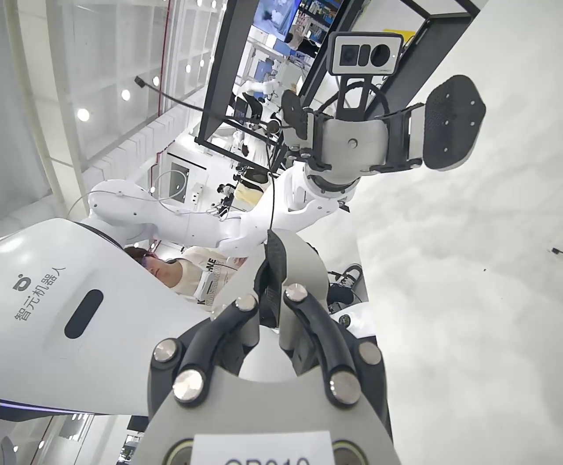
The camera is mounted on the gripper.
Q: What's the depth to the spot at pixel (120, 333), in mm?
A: 316
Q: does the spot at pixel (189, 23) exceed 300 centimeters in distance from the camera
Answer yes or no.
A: yes
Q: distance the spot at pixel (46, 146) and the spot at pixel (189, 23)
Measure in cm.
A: 337.6
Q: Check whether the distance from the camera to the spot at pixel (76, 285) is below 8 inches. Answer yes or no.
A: no
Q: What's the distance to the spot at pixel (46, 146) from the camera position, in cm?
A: 266.3
